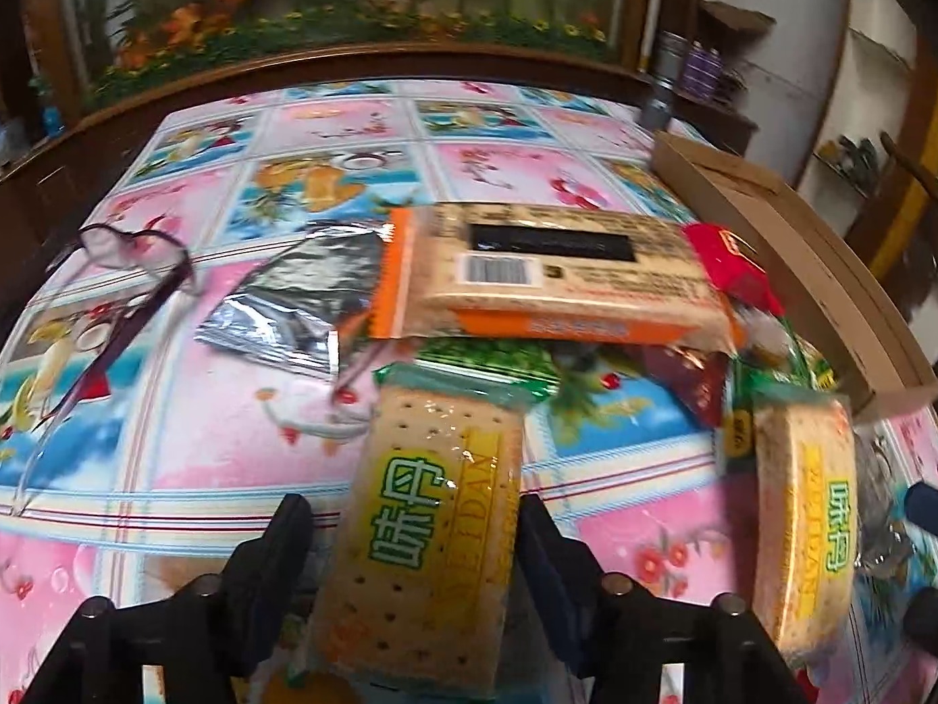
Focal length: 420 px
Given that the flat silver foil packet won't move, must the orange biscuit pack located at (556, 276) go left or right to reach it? left
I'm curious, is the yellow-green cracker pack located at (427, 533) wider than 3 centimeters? yep
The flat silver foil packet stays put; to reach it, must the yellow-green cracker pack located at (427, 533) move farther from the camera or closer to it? farther
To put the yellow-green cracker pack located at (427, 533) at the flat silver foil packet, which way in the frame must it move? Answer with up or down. up
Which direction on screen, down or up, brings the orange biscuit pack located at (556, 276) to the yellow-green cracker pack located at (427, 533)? down
